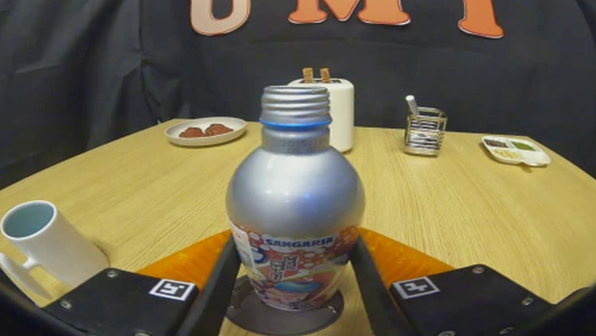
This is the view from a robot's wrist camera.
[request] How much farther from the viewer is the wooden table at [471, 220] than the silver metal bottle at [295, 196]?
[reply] 7.0 inches
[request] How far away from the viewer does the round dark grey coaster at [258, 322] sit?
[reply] 6.3 inches
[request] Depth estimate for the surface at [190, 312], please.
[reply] 2.7 inches
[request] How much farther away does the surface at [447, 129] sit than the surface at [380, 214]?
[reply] 16.2 inches
